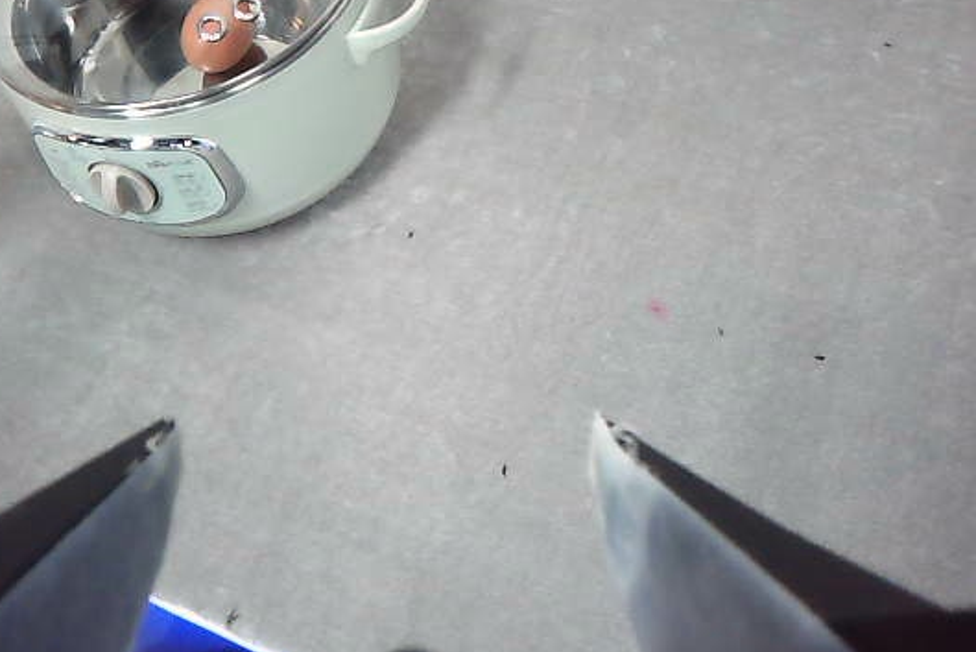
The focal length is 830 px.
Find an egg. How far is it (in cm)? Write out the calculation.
Location: (220, 28)
Edges: (183, 22), (252, 40)
Size in pixels = sqrt((252 - 183)**2 + (40 - 22)**2) = 71 px
Real size ~ 4.4 cm
Distance = focal length * real size / size in pixels = 830 * 4.4 / 71 = 51.4 cm
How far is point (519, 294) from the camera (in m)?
0.501
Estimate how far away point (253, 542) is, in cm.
44.8
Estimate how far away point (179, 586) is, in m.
0.441
